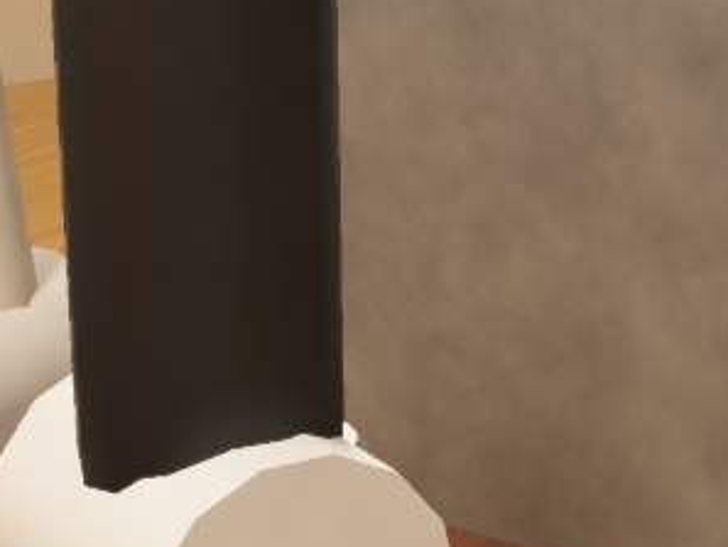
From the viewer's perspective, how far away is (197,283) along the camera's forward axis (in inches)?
31.61

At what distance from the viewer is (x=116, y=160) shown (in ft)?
2.62

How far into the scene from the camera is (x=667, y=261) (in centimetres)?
169.2

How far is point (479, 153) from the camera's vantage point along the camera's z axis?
5.770 feet

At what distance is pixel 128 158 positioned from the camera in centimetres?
79.6

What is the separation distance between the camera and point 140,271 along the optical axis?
2.640ft

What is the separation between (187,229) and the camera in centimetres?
79.8
